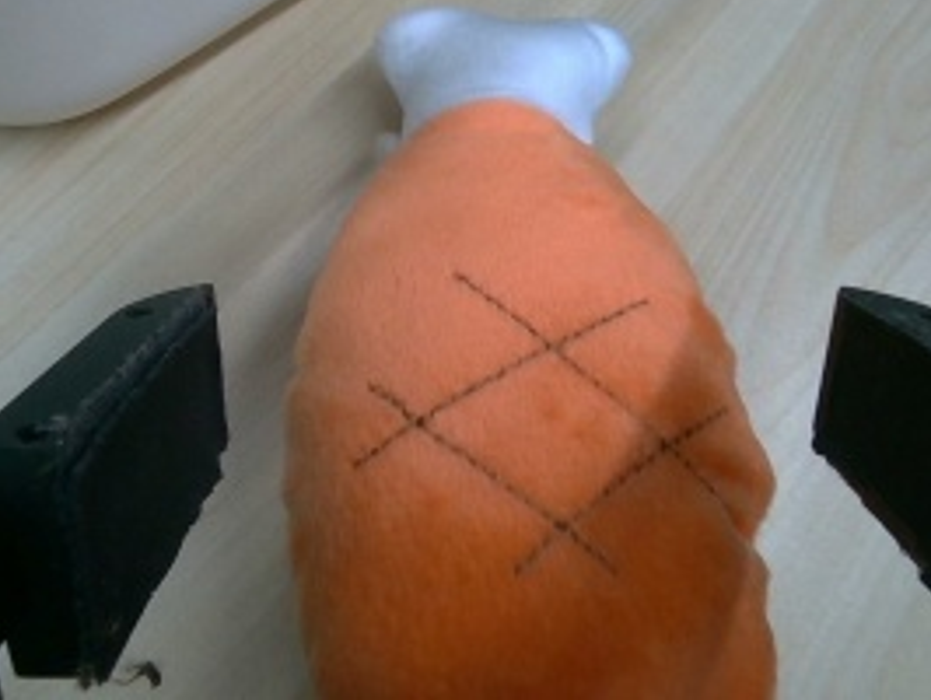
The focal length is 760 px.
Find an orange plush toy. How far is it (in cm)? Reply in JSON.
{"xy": [530, 481], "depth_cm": 9.9}
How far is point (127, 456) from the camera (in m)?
0.073
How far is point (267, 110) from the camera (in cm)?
17.1
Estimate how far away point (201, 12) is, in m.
0.155
